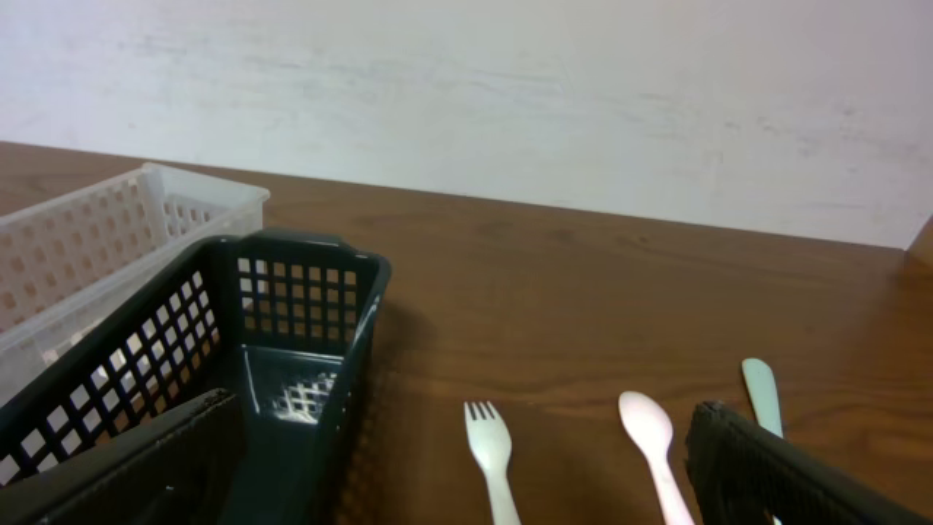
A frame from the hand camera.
**After a 90-degree counterclockwise rotation of the image, is the spoon at pixel 646,422 positioned above or below the fork at pixel 487,432?**
above

**To grab the spoon at pixel 646,422, should the gripper move toward the right or left side of the image?**
right

